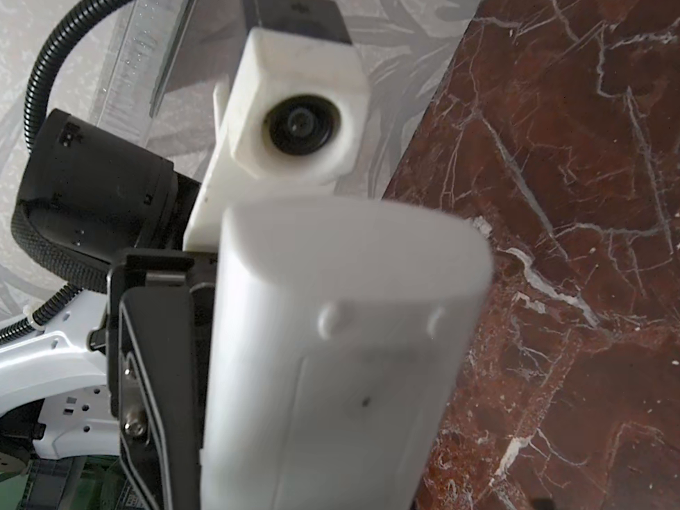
Input: Pixel (622, 24) farther than pixel (14, 375) by (inches)? Format: JSON
Output: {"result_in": 4.3}
Input: Depth difference? pixel (600, 246) vs. pixel (135, 361). In inches, please. Format: JSON
Output: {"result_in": 9.6}
Input: Which is at less depth: pixel (660, 6) or pixel (447, 201)? Format: JSON
Output: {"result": "pixel (660, 6)"}
